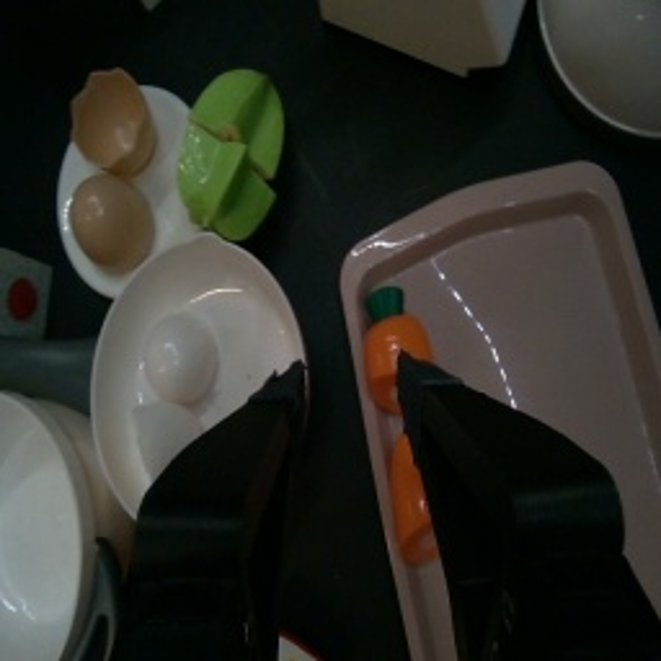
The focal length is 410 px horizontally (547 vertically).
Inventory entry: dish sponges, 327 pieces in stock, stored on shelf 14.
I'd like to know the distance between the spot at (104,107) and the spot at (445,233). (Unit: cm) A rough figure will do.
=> 21
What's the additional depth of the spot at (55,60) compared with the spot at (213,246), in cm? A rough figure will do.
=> 6
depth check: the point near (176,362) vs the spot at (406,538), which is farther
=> point near (176,362)
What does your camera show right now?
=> Two black gripper fingers reach over a dark surface with toy food in pieces, white dishes and a pinkish tray holding orange carrot-like pieces.
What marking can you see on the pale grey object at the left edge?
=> It has a red, rounded spot on it.
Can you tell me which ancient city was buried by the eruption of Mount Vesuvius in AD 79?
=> Pompeii was buried by that eruption, along with nearby towns such as Herculaneum.
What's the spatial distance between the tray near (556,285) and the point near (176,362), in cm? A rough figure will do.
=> 22
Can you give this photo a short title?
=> Toy food under a robot gripper
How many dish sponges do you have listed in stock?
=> 327 pieces
